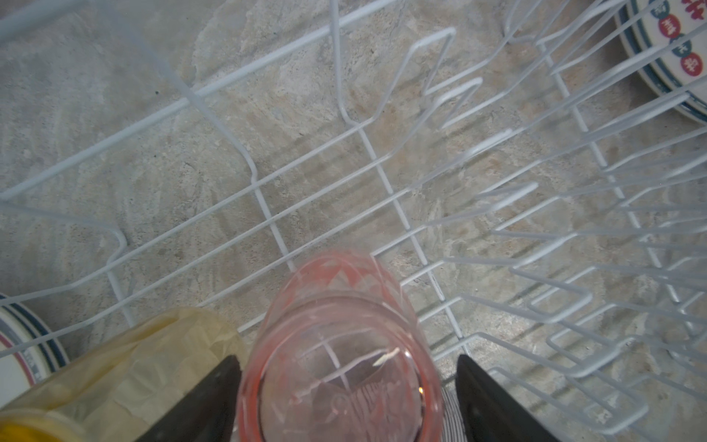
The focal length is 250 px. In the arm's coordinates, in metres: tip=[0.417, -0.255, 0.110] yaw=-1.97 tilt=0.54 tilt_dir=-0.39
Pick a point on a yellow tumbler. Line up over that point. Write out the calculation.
Yellow tumbler: at (133, 364)
Where the gripper would land: (345, 370)
Gap right in the image: about -0.090 m
Gap up in the image: about -0.002 m
Image right, in the arm's axes = (cos(yaw), sin(yaw)) = (cos(-1.97), sin(-1.97)) = (-0.389, -0.921)
Image up, in the arm's axes = (-sin(yaw), cos(yaw)) = (0.921, -0.389)
Move = gap right * image right + gap up * image up = -0.090 * (-0.389, -0.921) + (-0.002) * (0.921, -0.389) = (0.033, 0.084) m
New position = tip + move = (0.417, -0.255) + (0.033, 0.084) = (0.450, -0.171) m
Length of the move = sqrt(0.033^2 + 0.084^2) = 0.090 m
Lined up before moving (within 0.02 m)? 0.090 >= 0.02, so no
